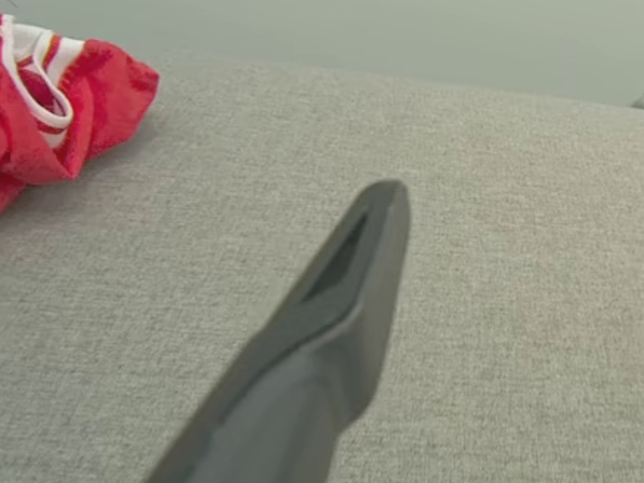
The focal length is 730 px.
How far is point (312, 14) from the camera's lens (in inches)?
24.37

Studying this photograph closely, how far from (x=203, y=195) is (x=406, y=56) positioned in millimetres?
383

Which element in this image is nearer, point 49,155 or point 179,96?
point 49,155

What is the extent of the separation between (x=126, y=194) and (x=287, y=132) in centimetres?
7.8

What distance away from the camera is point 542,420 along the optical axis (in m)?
0.23

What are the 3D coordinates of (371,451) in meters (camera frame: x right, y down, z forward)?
(0.015, 0.061, 0.220)

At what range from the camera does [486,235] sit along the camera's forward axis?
295 mm

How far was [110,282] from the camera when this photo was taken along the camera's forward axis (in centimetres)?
27.3

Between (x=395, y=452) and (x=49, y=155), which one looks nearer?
(x=395, y=452)

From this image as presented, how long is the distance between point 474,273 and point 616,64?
18.47 inches

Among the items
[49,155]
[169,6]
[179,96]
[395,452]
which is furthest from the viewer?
[169,6]

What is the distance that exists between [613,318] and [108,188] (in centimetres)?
20.3

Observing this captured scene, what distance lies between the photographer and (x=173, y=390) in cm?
23.9

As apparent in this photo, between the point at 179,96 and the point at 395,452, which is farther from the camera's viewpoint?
the point at 179,96

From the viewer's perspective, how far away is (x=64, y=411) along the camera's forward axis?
0.23 meters

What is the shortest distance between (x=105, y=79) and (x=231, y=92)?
3.26 inches

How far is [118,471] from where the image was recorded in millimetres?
219

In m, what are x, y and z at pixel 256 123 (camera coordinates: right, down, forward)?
(-0.030, -0.056, 0.359)

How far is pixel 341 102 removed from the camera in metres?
0.39

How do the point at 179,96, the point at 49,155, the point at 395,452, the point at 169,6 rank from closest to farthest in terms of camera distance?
the point at 395,452 < the point at 49,155 < the point at 179,96 < the point at 169,6

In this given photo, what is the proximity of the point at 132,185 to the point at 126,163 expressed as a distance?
0.053ft

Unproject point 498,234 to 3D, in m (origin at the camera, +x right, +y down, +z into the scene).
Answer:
(0.072, -0.002, 0.296)

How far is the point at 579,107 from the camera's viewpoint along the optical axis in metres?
0.40
